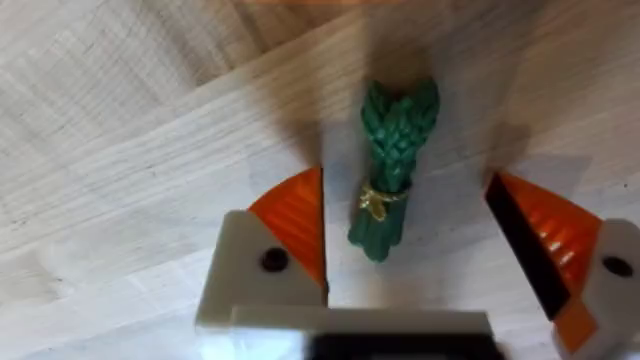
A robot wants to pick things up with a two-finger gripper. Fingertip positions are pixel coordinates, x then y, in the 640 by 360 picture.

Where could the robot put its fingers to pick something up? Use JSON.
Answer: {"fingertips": [[343, 164], [428, 174]]}

